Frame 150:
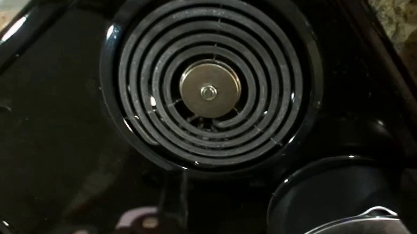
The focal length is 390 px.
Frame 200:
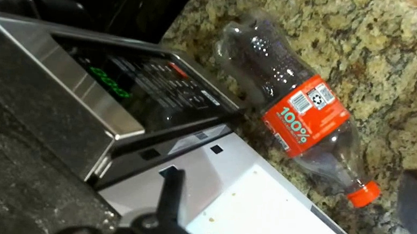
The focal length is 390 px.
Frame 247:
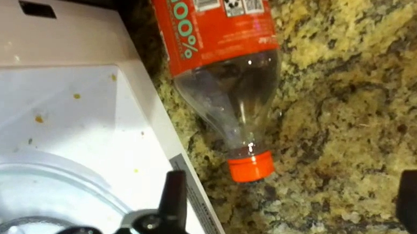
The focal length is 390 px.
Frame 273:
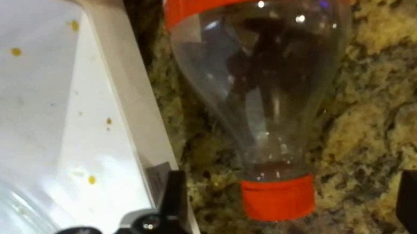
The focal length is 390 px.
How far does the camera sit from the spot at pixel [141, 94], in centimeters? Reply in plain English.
Roughly 17.9 cm from the viewpoint.
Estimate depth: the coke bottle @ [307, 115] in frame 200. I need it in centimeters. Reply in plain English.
The depth is 36.0 cm.
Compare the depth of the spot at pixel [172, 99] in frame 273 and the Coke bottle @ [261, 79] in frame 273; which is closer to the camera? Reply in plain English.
The Coke bottle @ [261, 79] in frame 273 is in front.
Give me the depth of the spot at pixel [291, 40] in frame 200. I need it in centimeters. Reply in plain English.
42.9 cm from the camera.
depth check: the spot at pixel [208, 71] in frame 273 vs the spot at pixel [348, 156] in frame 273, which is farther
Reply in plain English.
The spot at pixel [348, 156] in frame 273 is more distant.
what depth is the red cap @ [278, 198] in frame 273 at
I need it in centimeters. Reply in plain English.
Roughly 14.8 cm from the viewpoint.
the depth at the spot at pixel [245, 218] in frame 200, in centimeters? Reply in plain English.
40.2 cm from the camera.
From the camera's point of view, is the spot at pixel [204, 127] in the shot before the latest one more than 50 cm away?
nope
